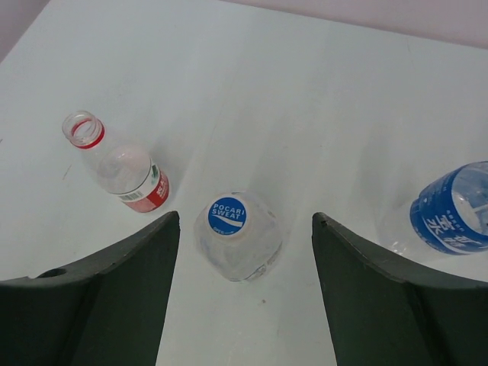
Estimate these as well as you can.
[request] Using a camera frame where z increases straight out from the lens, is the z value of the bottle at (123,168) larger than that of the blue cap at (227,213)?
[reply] Yes.
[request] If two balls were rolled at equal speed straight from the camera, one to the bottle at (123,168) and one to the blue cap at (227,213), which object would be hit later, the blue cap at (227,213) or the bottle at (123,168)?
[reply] The bottle.
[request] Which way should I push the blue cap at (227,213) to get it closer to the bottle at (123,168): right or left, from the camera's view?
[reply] Left.
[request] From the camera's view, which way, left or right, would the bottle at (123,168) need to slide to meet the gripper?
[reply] Right.
